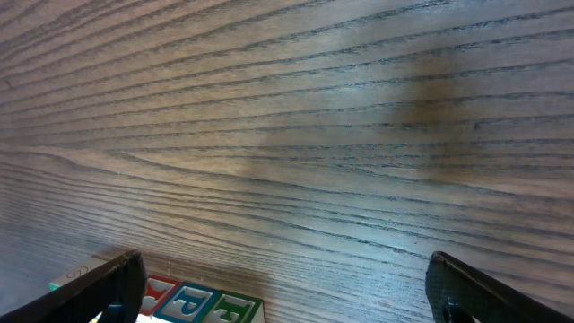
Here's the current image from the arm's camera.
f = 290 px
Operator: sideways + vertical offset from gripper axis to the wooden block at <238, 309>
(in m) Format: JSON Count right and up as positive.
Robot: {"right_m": -0.027, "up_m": -0.077}
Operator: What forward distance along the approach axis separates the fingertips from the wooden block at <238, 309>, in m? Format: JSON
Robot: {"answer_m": 0.045}
